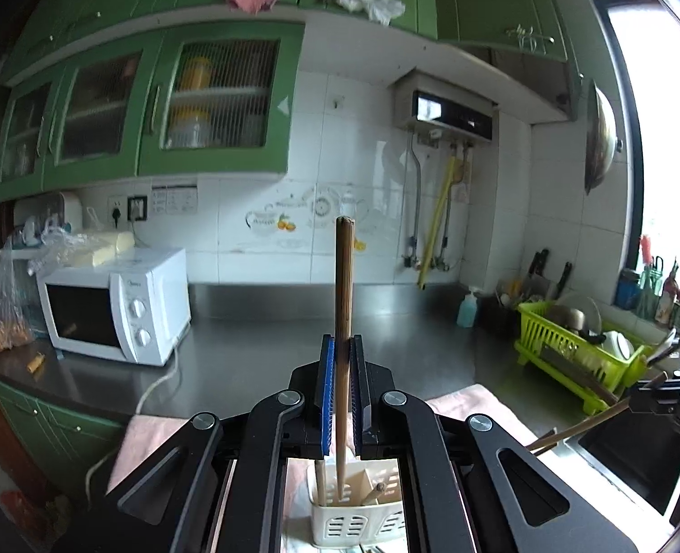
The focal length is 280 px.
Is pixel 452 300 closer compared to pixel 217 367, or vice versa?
pixel 217 367

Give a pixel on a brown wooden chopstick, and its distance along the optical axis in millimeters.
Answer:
(344, 297), 111 millimeters

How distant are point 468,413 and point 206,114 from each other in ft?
3.20

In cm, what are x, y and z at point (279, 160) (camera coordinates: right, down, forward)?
(-13.3, -25.2, 56.4)

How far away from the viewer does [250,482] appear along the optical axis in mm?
46

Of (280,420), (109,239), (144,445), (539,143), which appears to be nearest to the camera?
(280,420)

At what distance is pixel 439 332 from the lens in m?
0.95

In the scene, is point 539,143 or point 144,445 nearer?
point 144,445

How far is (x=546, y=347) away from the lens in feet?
1.99

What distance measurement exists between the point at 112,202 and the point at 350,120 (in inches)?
35.55

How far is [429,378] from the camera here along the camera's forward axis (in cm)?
66.3

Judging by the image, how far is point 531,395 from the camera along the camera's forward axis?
0.56 m

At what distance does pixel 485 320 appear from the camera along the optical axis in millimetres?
996

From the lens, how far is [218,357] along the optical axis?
2.206 feet

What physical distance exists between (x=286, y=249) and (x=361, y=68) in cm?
67.4

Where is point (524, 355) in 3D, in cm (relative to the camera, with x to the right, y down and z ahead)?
(57.1, 24.8, 70.1)

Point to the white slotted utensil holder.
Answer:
[355,522]

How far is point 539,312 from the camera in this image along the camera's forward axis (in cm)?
74.9

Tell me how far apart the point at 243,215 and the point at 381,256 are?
520 millimetres
